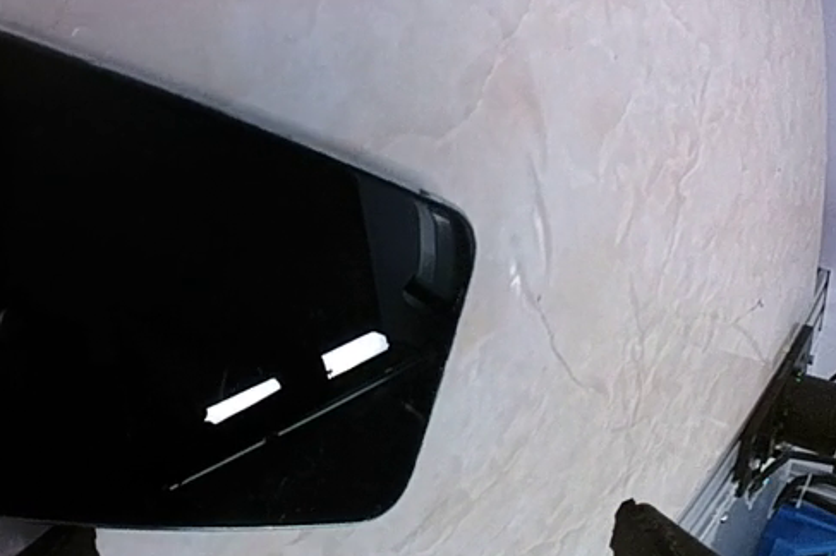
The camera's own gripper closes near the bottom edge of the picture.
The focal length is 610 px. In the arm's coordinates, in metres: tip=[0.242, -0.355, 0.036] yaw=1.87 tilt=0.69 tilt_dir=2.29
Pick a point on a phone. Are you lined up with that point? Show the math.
Phone: at (96, 302)
Spot straight below the gripper: (286, 495)
Gap right in the image: about -0.031 m
Gap up in the image: about 0.045 m
Image right, in the arm's axes = (cos(yaw), sin(yaw)) = (cos(1.87), sin(1.87)) = (-0.295, 0.956)
Image up, in the arm's axes = (-sin(yaw), cos(yaw)) = (-0.956, -0.295)
Move = gap right * image right + gap up * image up = -0.031 * (-0.295, 0.956) + 0.045 * (-0.956, -0.295) = (-0.034, -0.043) m
New position = tip + move = (0.242, -0.355) + (-0.034, -0.043) = (0.208, -0.398) m
Distance to move = sqrt((-0.034)^2 + (-0.043)^2) = 0.055 m
Lined up (within 0.02 m)? 0.055 >= 0.02, so no
